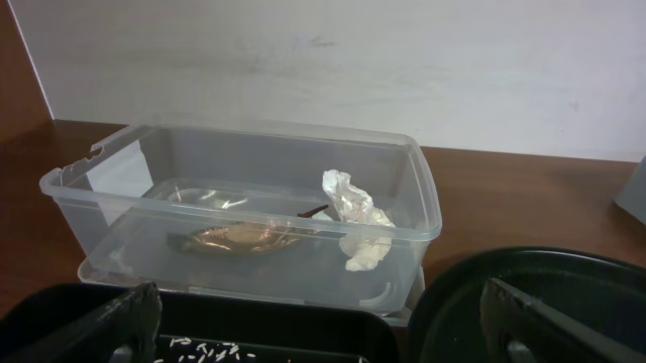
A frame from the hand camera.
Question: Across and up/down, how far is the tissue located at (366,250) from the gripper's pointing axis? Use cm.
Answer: 3 centimeters to the right / 8 centimeters down

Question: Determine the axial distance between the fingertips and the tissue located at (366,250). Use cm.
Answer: 13 centimeters

